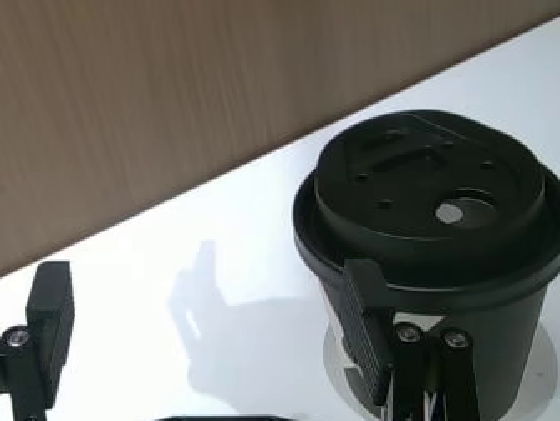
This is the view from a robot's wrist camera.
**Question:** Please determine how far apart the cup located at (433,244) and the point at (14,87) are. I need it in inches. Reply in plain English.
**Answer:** Going straight from the cup located at (433,244) to the point at (14,87) covers 9.5 inches.

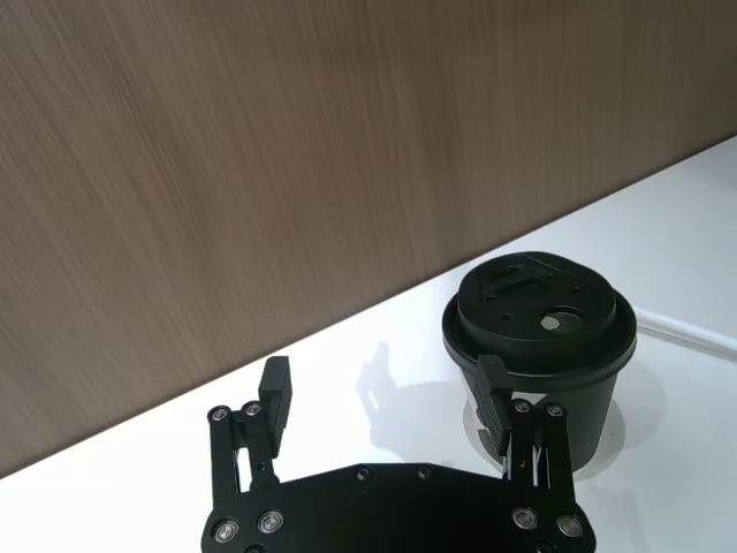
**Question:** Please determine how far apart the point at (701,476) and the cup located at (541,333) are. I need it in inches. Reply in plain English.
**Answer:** Going straight from the point at (701,476) to the cup located at (541,333) covers 5.2 inches.

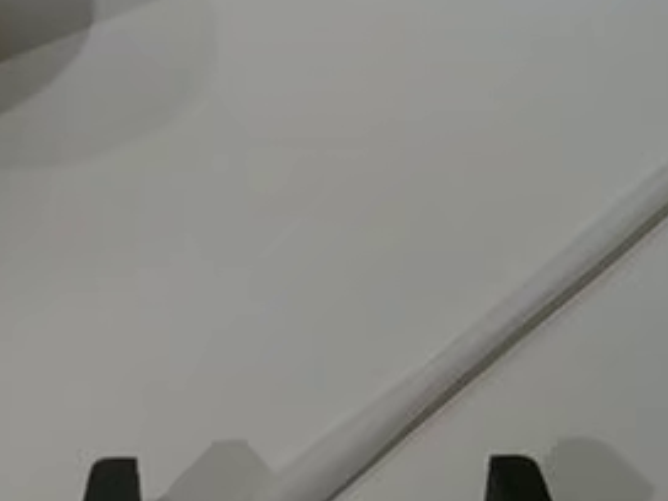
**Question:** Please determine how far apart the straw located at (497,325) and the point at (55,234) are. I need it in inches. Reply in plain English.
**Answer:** Going straight from the straw located at (497,325) to the point at (55,234) covers 4.0 inches.

